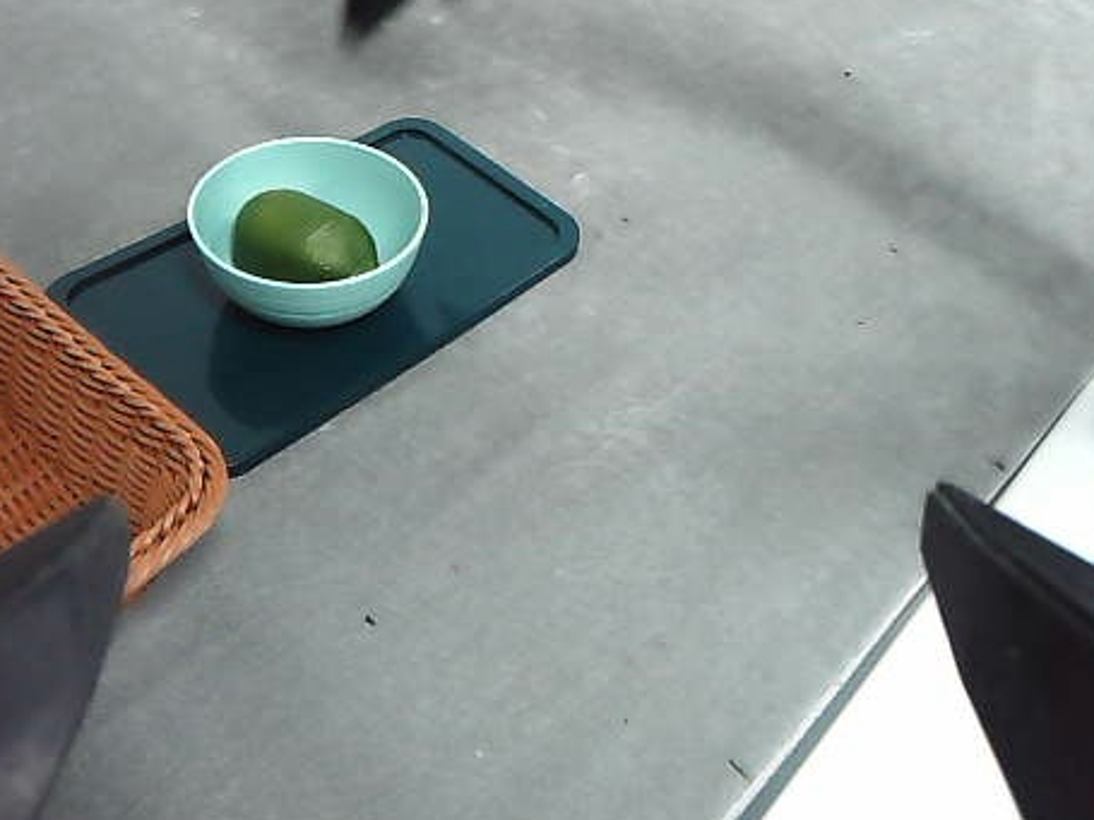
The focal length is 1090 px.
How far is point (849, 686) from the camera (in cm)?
46.3
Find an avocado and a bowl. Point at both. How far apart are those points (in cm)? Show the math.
Avocado: pixel (296, 234), depth ≈ 56.4 cm
Bowl: pixel (349, 174), depth ≈ 60.9 cm
Difference across the image ≈ 4.0 cm
Depth difference = 60.9 - 56.4 = 4.5 cm
Straight-line distance = √(difference across the image² + depth difference²) = √(4.0² + 4.5²) = 6.0 cm
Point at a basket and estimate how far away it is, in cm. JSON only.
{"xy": [44, 426], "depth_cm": 49.4}
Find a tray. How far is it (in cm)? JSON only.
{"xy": [258, 383], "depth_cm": 55.0}
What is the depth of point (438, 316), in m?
0.596
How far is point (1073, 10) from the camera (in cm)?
92.9
